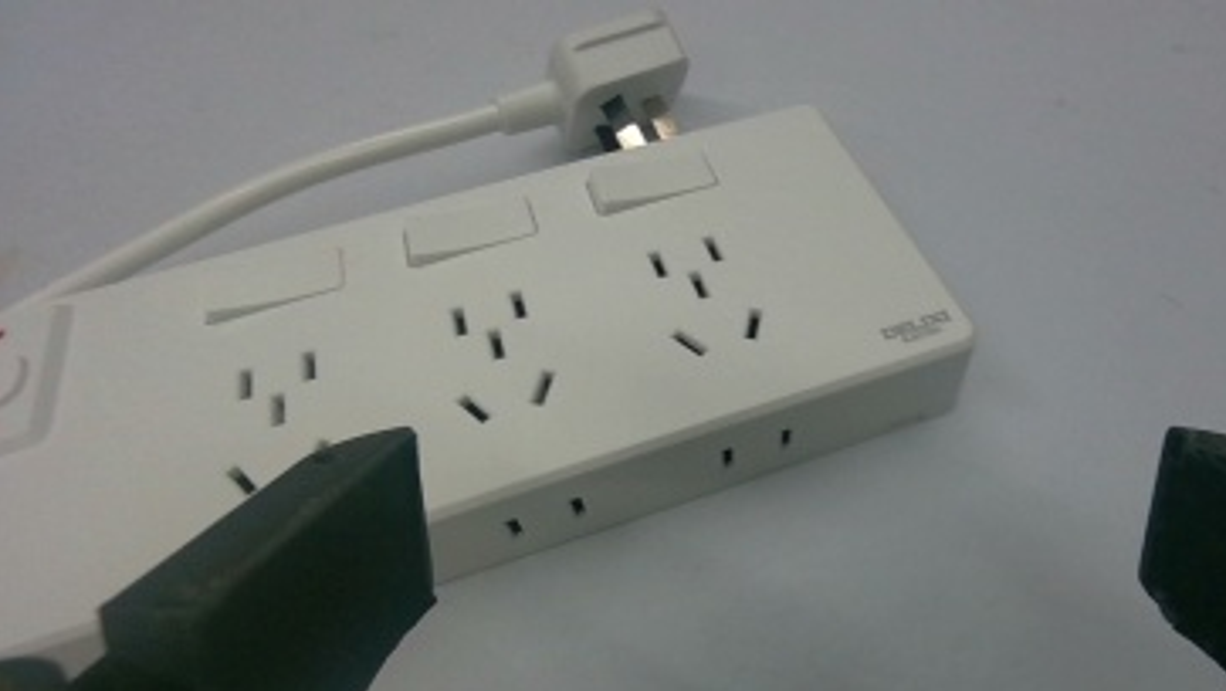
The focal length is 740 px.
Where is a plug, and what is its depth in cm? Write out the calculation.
Location: (618, 72)
Edge pixels: (503, 120), (685, 66)
Size in pixels = sqrt((685 - 503)^2 + (120 - 66)^2) = 190 px
Physical size: about 5.1 cm
Depth = focal length * physical size / size in pixels = 740 * 5.1 / 190 = 19.9 cm
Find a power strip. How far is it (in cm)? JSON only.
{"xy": [641, 323], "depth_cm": 15.3}
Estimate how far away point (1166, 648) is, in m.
0.135
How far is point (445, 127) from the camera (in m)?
0.191
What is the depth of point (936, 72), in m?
0.237
